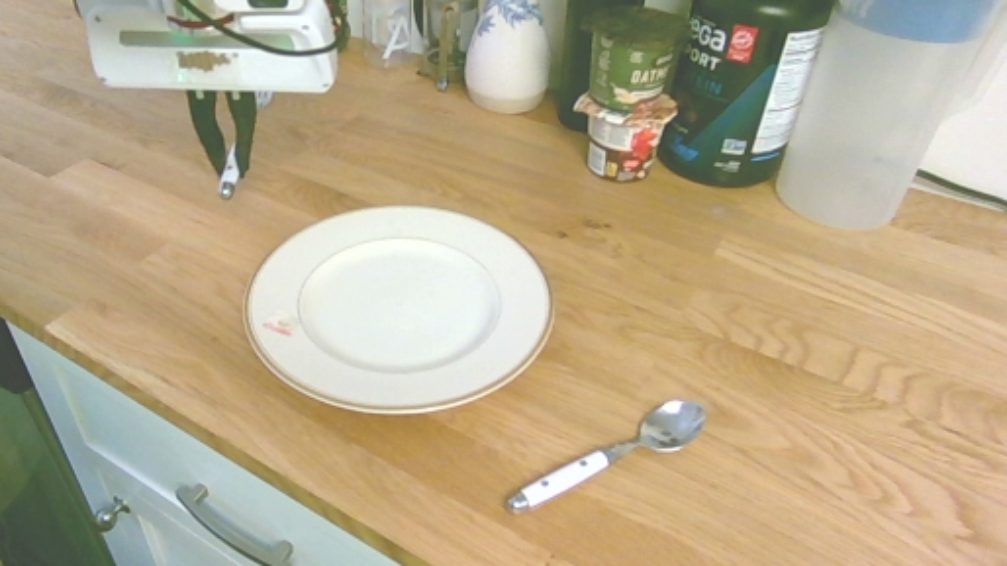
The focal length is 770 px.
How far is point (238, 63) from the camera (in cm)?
62.7
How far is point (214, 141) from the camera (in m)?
0.691
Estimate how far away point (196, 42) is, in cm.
62.0
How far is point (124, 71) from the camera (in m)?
0.640
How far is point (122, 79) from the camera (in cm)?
64.5
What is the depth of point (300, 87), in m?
0.638
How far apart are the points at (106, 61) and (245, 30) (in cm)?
12.4
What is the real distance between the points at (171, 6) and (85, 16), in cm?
10.0
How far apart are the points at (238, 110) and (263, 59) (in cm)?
6.2
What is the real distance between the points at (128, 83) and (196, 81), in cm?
5.9
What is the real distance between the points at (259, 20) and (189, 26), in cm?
5.5
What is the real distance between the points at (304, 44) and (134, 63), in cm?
14.6
